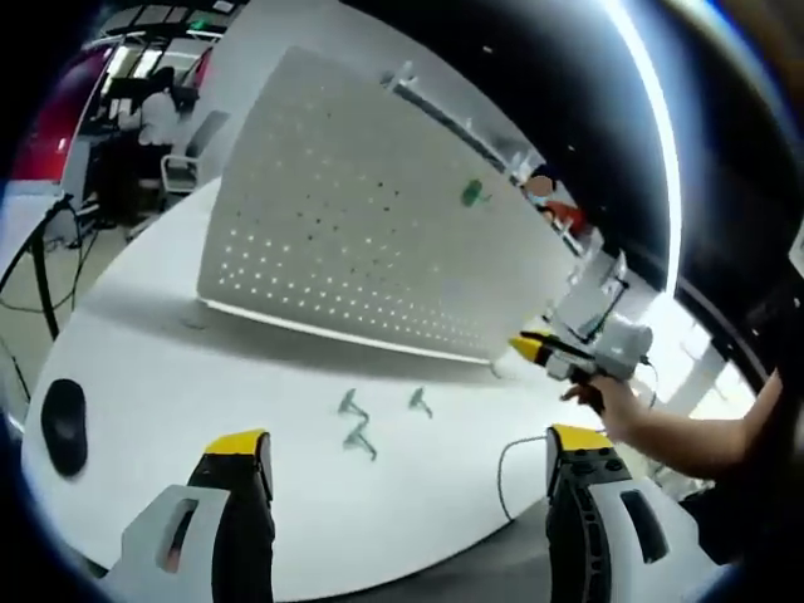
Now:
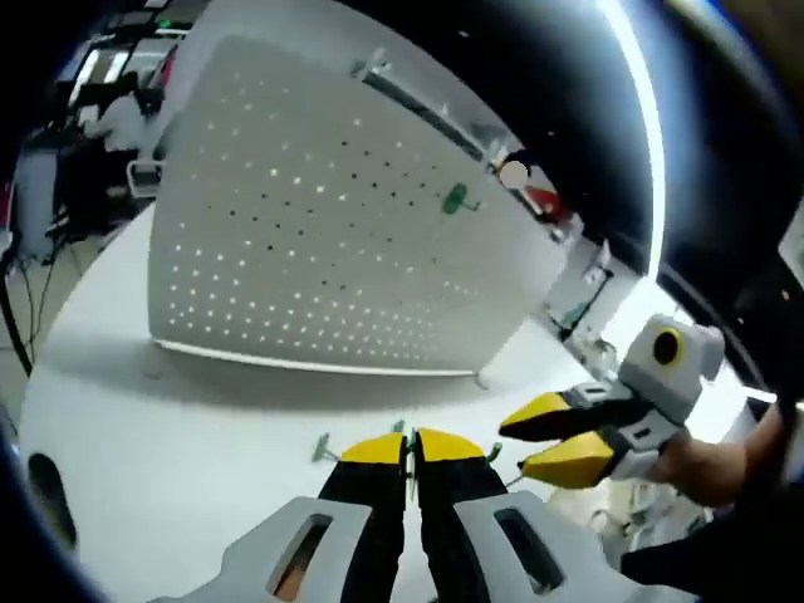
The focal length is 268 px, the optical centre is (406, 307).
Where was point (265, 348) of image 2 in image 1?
[302, 315]
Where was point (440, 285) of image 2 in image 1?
[458, 270]
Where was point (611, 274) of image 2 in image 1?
[627, 286]
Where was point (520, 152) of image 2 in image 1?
[542, 167]
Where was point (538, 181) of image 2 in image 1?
[560, 196]
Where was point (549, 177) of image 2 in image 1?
[570, 192]
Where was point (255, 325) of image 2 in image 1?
[296, 291]
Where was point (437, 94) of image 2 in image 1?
[462, 109]
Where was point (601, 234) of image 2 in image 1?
[618, 248]
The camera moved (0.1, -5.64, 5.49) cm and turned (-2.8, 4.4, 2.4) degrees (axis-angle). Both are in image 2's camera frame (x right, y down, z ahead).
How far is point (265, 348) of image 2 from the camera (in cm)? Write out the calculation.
Same point in image 1: (302, 315)
Lens distortion: too large to triangulate
Depth ≈ 32.9 cm
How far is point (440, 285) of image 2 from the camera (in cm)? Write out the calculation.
Same point in image 1: (458, 270)
Lens distortion: small
Without the rotation = (458, 270) rotated by (2.8, -4.4, -2.4) degrees = (435, 255)
Disparity in y = 255 - 285 = -30 px
Pixels from centre = 255 - 307 = -52 px
Depth = (focal length · move down - pixels from centre · move ahead) / disparity = (268 · (-5.64) - (-52) · 5.49) / (-30) = (-1511.52 - (-285.48)) / (-30) = -1226.04 / (-30) = 40.9 cm
